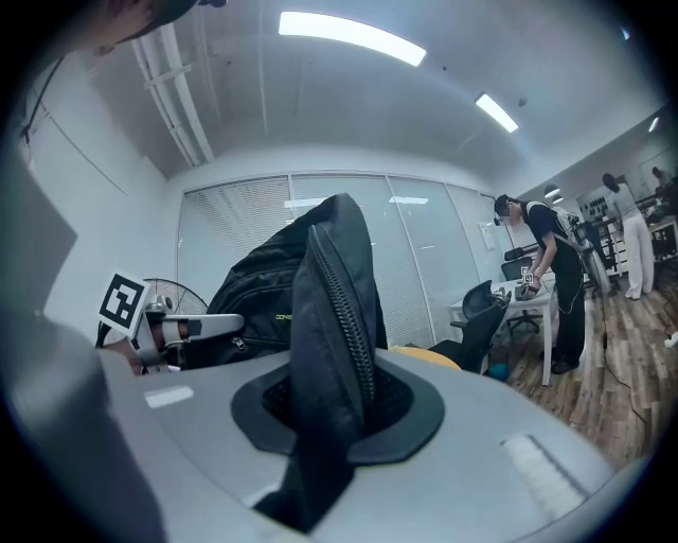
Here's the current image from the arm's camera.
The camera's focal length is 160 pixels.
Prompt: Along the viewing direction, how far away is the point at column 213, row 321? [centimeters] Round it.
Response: 15 cm

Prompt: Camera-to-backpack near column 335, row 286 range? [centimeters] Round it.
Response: 9 cm

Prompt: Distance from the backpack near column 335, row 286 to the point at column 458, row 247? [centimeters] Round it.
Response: 229 cm

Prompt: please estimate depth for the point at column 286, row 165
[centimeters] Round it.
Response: 143 cm

